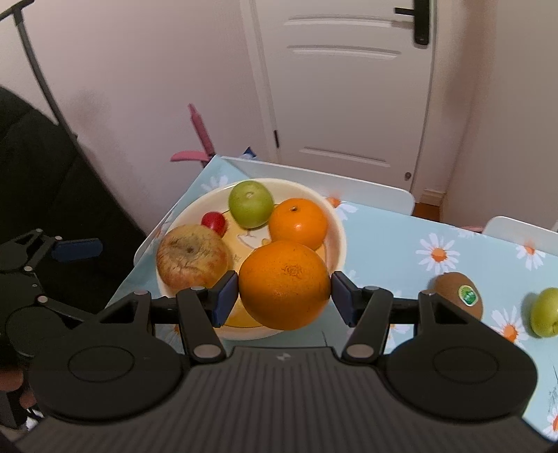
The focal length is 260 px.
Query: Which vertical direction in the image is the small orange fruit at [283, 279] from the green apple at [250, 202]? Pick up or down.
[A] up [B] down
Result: [B] down
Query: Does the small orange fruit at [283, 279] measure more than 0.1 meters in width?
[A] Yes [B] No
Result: [B] No
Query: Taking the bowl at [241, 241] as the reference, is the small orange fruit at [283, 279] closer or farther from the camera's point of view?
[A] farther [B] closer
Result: [B] closer
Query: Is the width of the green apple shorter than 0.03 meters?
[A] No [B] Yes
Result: [A] No
